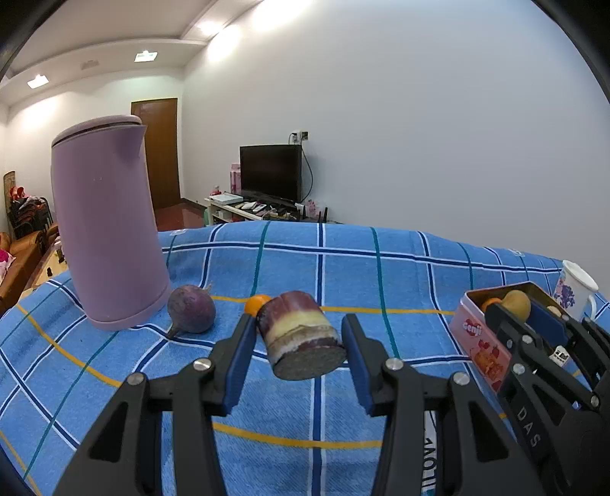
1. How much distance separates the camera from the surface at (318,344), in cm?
Estimated at 9.5 cm.
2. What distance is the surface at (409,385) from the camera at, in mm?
Roughly 63 mm from the viewpoint.
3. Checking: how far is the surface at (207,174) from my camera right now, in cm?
Roughly 295.4 cm from the viewpoint.
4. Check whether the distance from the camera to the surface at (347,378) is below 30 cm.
Yes
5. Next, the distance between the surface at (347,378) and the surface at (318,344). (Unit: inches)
Straight line: 4.5 in.
